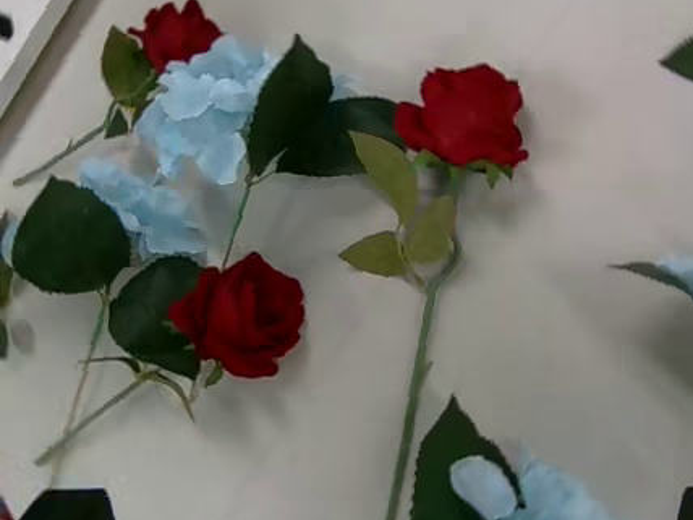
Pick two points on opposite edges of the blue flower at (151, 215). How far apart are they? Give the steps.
Physical size ≈ 10.2 cm
Endpoints: (108, 161), (183, 254)
Apparent size = √((183 - 108)² + (254 - 161)²) = 119 px
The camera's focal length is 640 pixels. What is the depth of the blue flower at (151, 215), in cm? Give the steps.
Distance = focal length × physical size / apparent size = 640 × 10.2 / 119 = 54.9 cm
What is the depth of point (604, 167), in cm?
40.5
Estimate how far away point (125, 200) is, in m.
0.505
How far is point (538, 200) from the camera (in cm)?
42.0
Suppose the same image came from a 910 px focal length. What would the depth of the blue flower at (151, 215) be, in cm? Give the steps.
Distance = focal length × physical size / apparent size = 910 × 10.2 / 119 = 78.0 cm
